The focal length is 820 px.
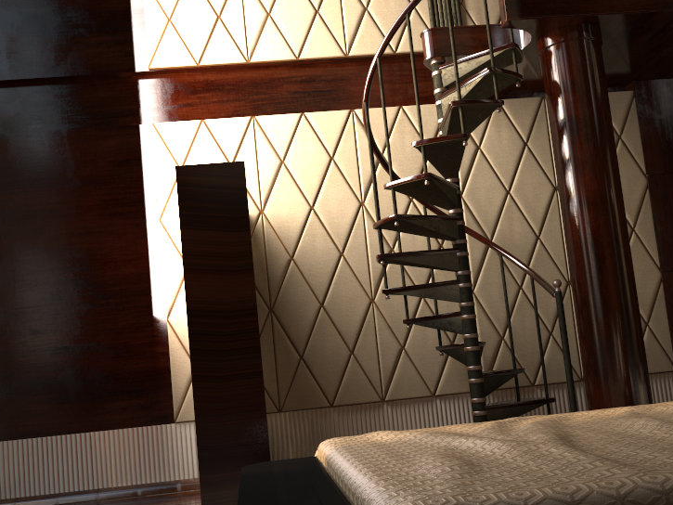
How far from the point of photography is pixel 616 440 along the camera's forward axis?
1.84m

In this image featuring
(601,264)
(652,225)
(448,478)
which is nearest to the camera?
(448,478)

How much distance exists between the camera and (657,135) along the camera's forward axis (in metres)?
5.19

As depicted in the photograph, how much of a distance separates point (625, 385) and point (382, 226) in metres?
1.43

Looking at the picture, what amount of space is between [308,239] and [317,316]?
17.9 inches

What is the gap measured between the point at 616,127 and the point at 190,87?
2.66 metres

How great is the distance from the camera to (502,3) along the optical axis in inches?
162

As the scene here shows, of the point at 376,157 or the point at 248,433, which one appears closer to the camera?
the point at 248,433

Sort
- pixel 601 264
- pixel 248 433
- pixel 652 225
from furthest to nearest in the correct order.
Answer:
pixel 652 225 > pixel 601 264 > pixel 248 433

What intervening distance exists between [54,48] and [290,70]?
1418 millimetres

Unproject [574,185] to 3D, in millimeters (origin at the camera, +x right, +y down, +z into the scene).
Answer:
(1193, -337, 4155)

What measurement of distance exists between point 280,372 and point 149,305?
0.85 meters

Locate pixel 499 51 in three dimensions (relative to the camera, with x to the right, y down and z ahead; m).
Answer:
(0.85, -1.05, 4.31)

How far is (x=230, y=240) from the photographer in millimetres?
3611

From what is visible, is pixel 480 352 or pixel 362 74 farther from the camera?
pixel 362 74

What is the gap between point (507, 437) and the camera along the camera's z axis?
207cm

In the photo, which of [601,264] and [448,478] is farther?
[601,264]

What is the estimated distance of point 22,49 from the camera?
4912 mm

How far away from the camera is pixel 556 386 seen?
4.91 metres

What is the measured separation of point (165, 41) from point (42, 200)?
1.20 m

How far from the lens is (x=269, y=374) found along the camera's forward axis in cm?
474

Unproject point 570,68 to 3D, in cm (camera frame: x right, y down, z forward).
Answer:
(119, -93, 420)

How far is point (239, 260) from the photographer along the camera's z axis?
3602 millimetres
